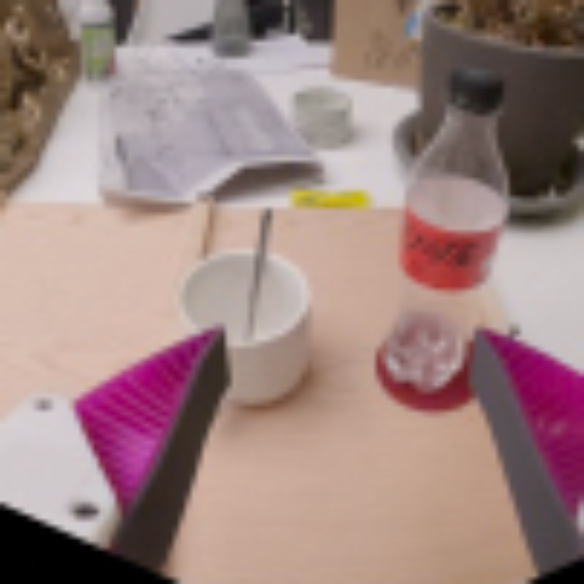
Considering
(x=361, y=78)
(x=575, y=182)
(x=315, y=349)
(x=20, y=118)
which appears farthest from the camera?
(x=361, y=78)

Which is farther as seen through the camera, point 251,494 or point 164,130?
point 164,130

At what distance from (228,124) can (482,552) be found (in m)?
0.606

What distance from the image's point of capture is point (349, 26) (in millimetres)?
769

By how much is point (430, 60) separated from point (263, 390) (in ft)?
1.321

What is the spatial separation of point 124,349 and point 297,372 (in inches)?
6.05

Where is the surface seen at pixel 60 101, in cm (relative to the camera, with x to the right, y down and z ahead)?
(-39.8, -28.9, 74.2)

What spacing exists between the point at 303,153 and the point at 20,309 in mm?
379

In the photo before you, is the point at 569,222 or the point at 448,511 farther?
the point at 569,222

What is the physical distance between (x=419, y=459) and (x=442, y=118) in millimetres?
378

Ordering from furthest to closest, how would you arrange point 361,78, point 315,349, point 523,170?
point 361,78 > point 523,170 > point 315,349

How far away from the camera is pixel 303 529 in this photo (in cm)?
31.0

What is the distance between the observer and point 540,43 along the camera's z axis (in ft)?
1.508

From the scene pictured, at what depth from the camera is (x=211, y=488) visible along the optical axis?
331 millimetres

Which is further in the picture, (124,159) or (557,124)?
(124,159)

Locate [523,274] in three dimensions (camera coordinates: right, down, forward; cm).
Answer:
(23.3, -0.8, 48.1)

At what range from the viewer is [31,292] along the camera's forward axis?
17.88 inches

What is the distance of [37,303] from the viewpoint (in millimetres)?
445

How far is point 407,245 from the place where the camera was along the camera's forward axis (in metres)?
0.303

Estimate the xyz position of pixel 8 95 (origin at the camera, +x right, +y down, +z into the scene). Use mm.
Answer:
(-440, -259, 636)

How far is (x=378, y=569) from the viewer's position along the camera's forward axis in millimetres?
286

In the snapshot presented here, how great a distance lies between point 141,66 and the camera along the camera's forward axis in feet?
2.754

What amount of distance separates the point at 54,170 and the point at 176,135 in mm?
178
